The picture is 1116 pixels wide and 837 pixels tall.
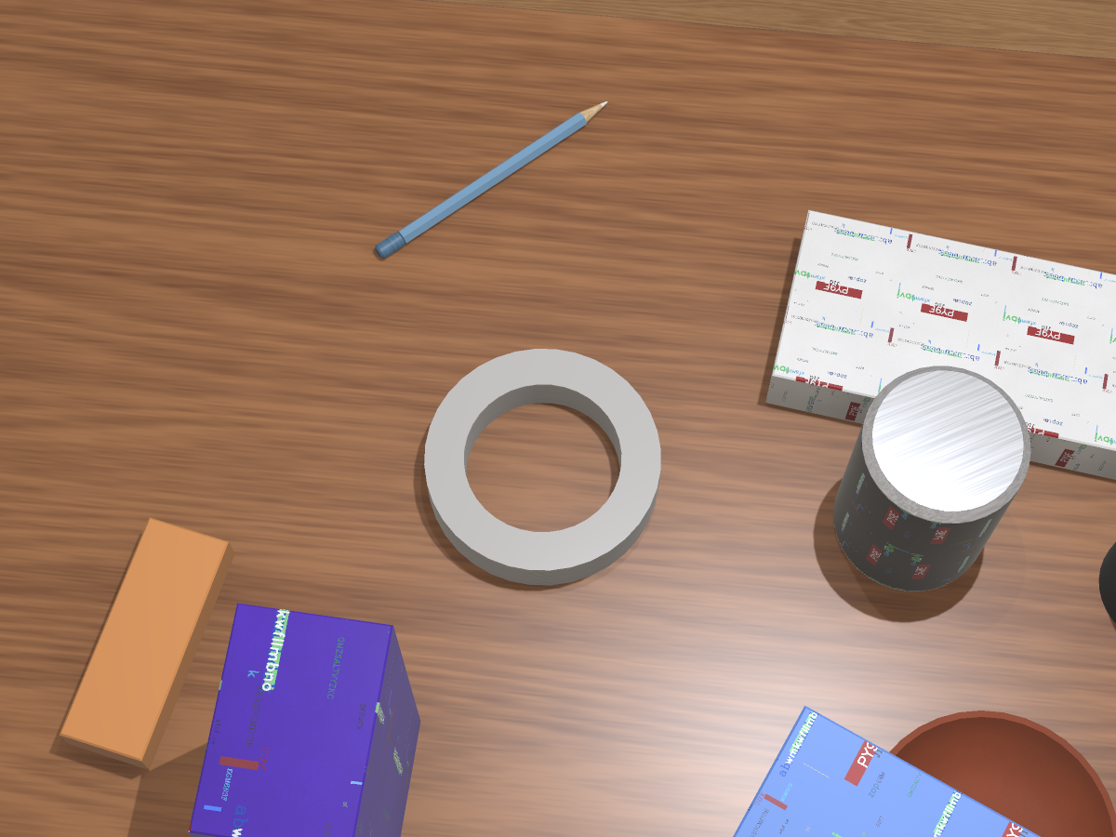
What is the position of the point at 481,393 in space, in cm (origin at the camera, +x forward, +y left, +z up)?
(99.2, 3.7, 1.2)

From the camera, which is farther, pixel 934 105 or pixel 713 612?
pixel 934 105

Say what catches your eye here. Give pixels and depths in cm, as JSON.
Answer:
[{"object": "pencil", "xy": [484, 182], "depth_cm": 105.3}]

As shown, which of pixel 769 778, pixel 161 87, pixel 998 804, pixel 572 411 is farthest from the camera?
pixel 161 87

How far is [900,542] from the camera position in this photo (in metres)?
0.917

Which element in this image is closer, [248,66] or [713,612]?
[713,612]

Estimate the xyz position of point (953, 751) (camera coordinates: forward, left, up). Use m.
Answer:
(0.939, -0.182, -0.154)

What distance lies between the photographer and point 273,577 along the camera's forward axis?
0.983 m

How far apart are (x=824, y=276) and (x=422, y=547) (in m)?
0.237

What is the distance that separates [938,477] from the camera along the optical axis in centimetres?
88.4

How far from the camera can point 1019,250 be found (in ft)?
3.433

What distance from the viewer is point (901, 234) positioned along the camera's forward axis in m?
1.010

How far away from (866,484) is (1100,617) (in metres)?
0.158

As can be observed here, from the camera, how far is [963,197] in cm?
105.8

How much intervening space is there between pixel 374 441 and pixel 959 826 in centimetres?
44.9

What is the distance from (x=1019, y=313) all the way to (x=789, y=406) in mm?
121

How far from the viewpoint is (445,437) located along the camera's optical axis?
984 mm

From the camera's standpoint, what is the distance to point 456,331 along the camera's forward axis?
3.382ft
